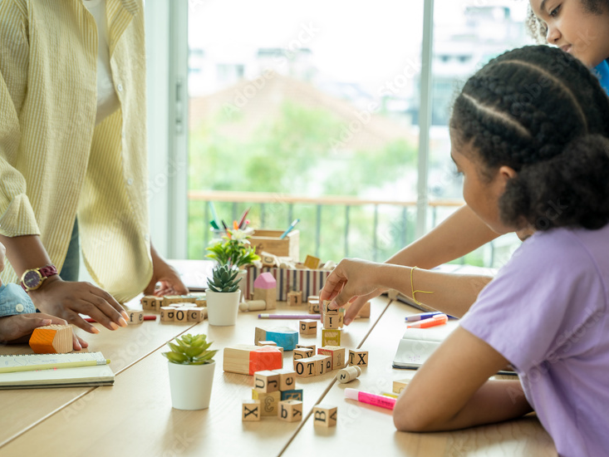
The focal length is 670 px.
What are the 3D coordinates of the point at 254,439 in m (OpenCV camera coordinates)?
(-0.06, 0.27, 0.87)

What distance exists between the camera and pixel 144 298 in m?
1.80

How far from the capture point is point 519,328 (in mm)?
824

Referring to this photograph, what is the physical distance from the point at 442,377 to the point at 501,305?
0.12 metres

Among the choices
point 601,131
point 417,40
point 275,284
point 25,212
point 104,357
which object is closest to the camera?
point 601,131

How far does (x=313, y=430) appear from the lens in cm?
91

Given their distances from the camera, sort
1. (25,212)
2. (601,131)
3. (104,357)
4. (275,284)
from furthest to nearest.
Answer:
1. (275,284)
2. (25,212)
3. (104,357)
4. (601,131)

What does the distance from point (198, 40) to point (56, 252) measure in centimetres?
205

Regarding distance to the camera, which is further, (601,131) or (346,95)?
(346,95)

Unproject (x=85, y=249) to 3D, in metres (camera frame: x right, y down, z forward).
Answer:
(-0.65, 0.06, 2.01)

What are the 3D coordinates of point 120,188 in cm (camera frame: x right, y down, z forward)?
(-55, -12, 201)

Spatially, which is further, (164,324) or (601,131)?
(164,324)

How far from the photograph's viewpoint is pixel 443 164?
3.41 m

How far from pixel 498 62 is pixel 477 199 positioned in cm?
20

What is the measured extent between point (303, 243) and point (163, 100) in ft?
7.56

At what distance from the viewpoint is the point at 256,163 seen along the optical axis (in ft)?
20.5

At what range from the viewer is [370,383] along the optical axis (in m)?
1.14

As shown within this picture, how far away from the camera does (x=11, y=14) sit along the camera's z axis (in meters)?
1.61

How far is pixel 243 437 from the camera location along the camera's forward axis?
876 millimetres

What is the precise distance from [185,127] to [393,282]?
2.39 m

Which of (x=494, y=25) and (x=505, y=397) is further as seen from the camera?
(x=494, y=25)

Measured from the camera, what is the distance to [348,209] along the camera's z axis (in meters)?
4.95

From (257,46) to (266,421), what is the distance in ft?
10.00
